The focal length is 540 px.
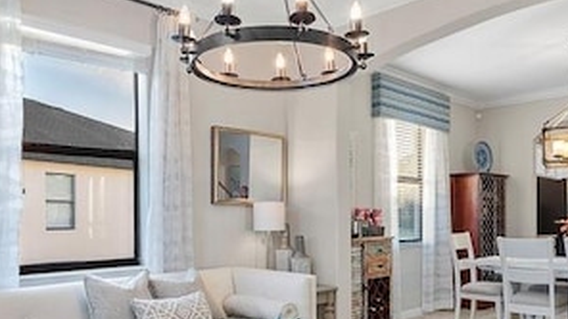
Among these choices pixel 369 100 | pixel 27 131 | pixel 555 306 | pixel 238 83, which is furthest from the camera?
pixel 369 100

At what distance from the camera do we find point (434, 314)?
243 inches

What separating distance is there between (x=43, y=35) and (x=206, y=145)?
1.33 meters

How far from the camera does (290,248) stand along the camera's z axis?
4594mm

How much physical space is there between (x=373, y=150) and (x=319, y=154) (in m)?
1.57

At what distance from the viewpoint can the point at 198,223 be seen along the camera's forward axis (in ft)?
13.7

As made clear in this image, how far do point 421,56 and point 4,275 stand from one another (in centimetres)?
424

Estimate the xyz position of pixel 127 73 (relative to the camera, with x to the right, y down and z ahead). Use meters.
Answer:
(-1.11, -0.59, 4.05)

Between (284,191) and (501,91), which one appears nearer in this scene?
(284,191)

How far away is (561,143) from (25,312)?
4723mm

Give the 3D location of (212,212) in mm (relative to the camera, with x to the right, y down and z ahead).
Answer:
(-561, 430, 4279)

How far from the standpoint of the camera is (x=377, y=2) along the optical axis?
4.20 meters

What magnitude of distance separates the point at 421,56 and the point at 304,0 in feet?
12.5

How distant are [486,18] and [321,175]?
169cm

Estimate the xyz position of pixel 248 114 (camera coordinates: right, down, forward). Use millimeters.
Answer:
(-285, -350, 4584)

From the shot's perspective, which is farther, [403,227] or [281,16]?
[403,227]

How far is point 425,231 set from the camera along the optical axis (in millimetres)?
6438

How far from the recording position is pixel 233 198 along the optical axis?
4.37m

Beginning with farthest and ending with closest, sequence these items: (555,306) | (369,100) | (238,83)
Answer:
(369,100) → (555,306) → (238,83)

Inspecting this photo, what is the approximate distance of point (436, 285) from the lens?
21.3ft

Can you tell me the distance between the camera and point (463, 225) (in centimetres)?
659

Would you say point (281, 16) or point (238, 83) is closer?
point (238, 83)

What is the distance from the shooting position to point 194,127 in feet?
13.9
